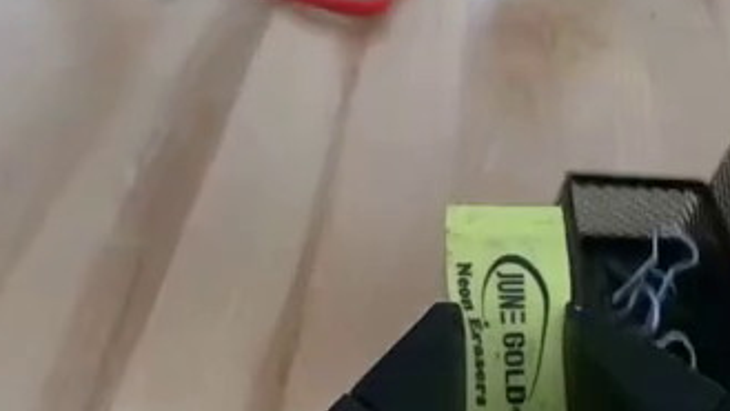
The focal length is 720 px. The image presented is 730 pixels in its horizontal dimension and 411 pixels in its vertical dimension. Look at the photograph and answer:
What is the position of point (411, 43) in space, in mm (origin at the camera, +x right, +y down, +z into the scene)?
(23, -77, 344)

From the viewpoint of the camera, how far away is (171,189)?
269 mm

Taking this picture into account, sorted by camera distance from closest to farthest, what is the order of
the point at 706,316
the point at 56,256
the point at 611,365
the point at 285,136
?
the point at 611,365, the point at 706,316, the point at 56,256, the point at 285,136

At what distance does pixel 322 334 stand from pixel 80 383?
7.1 cm

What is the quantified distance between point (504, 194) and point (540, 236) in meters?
0.174

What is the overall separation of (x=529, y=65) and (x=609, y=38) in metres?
0.056

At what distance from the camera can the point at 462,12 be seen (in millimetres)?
365

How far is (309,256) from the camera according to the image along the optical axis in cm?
25.4

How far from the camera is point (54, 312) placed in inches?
9.12

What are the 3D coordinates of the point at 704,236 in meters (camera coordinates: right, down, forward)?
(0.118, 0.011, 0.239)

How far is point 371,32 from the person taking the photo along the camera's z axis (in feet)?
1.137

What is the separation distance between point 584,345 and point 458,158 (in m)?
0.211

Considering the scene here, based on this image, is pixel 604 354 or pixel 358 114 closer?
pixel 604 354

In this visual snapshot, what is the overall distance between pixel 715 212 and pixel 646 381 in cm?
19.2

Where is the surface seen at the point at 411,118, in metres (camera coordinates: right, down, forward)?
(0.021, -0.037, 0.307)

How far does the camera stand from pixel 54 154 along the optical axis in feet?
0.908

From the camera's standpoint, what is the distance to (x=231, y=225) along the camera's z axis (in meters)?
0.260

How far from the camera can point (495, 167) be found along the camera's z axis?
11.43 inches

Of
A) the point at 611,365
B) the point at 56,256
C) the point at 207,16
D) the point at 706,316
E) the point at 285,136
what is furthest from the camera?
the point at 207,16

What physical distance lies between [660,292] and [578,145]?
3.65 inches

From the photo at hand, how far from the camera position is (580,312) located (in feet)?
0.314

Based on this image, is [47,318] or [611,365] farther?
[47,318]

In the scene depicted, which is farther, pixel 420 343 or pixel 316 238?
pixel 316 238
